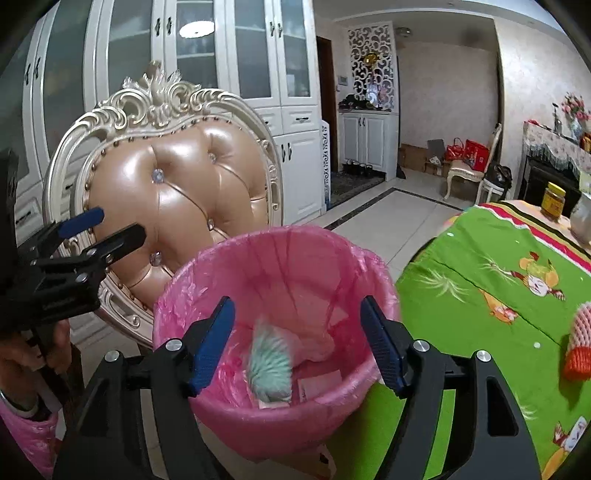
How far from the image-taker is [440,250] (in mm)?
299

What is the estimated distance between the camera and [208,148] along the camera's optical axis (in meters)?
0.379

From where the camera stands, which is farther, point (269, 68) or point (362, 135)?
point (362, 135)

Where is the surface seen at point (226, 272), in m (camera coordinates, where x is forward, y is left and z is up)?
(0.297, 0.096, -0.039)

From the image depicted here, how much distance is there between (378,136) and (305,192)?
166.0 cm

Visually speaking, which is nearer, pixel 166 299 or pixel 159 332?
pixel 159 332

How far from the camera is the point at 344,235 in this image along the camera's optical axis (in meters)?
1.828

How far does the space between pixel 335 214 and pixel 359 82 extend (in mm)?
2279

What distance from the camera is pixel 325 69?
8.091ft

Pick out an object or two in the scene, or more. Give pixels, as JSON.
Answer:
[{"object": "pink patterned sleeve", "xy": [28, 432]}]

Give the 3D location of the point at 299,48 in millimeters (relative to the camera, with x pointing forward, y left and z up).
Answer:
(1228, -14, 1460)

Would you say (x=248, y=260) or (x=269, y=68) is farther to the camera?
(x=269, y=68)

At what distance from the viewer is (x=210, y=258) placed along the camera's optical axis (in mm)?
275

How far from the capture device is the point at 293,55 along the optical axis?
123.1 centimetres

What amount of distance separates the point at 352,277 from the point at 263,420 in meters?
0.177

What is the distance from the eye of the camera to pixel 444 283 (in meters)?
0.244

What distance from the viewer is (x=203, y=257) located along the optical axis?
26.9 cm

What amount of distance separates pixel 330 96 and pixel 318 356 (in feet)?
10.822
